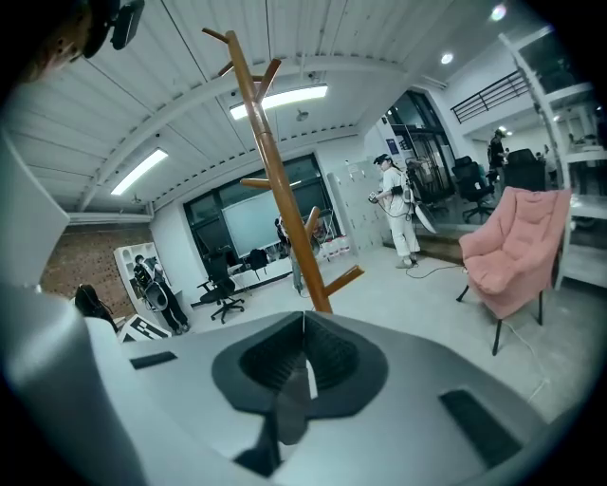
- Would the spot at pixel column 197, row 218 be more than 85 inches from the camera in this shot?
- Yes.
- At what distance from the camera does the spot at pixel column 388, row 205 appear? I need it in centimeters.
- Approximately 163 centimeters.
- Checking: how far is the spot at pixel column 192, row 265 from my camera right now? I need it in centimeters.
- Approximately 263 centimeters.
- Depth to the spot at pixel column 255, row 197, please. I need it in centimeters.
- Approximately 301 centimeters.
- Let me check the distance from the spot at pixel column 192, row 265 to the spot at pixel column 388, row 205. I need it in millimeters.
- Approximately 3773 millimeters.
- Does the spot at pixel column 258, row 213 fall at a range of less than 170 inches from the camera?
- Yes.
